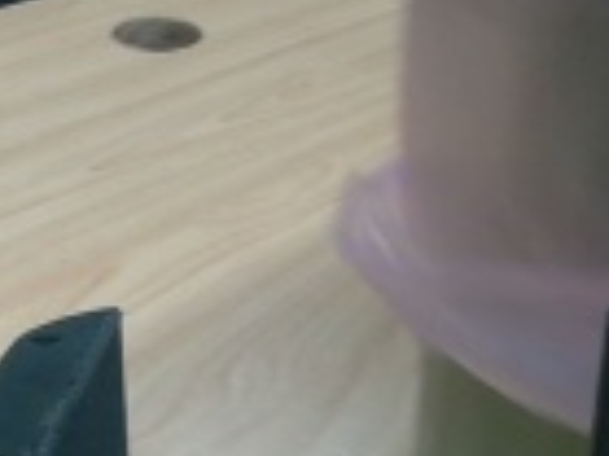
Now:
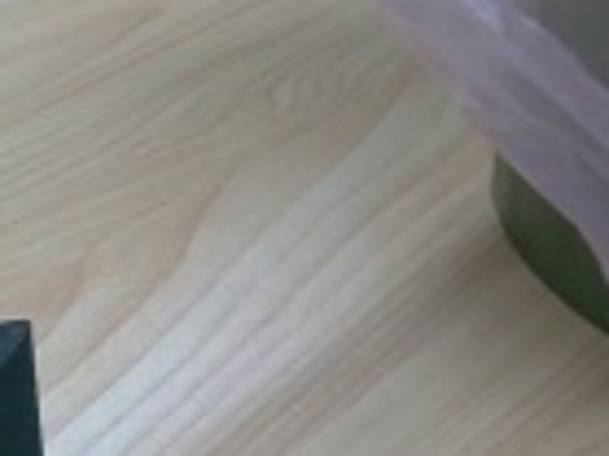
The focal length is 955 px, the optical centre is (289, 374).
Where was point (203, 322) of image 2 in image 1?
out of view
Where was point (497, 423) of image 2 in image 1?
out of view
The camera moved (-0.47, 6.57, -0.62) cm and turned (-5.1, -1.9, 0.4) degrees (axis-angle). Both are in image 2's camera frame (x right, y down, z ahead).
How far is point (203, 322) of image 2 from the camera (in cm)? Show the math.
Match in image 1: out of view, so can't triangulate
Depth ~ 23.3 cm
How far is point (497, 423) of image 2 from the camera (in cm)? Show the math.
Match in image 1: out of view, so can't triangulate
Depth ~ 21.4 cm
